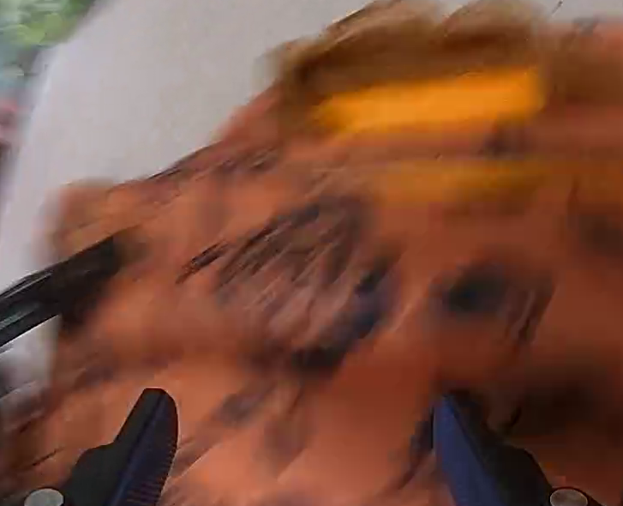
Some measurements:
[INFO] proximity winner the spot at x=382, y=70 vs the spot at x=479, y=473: The spot at x=479, y=473
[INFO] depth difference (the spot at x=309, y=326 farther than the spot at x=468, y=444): 6.6 cm
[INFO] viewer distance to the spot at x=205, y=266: 20.4 cm
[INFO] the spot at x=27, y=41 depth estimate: 64.7 cm
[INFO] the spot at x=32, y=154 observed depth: 62.8 cm
